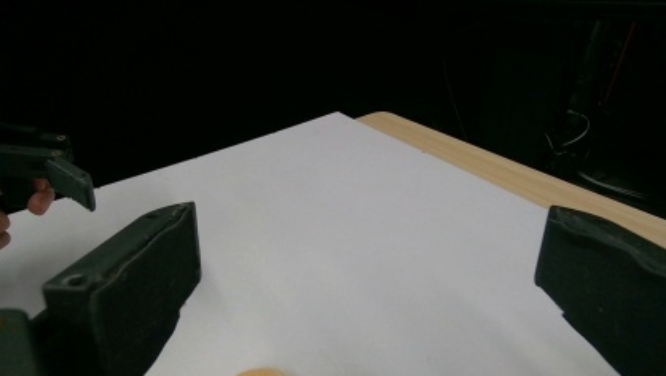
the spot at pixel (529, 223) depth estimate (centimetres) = 32.0
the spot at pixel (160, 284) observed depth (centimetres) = 6.5
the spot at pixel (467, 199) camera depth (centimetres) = 35.9
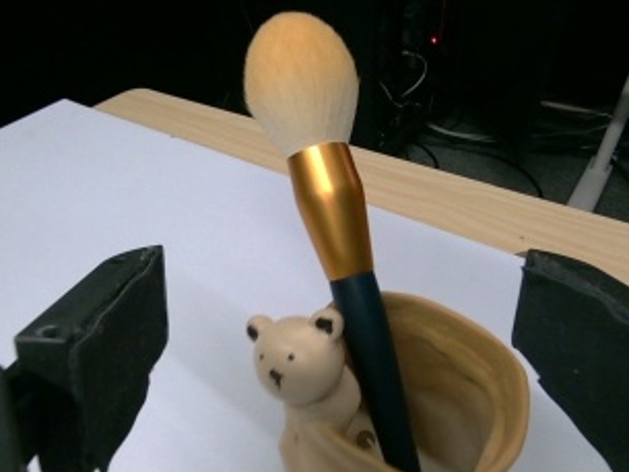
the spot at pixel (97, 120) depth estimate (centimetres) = 48.0
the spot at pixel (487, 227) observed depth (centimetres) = 33.4
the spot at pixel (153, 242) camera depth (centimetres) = 32.3
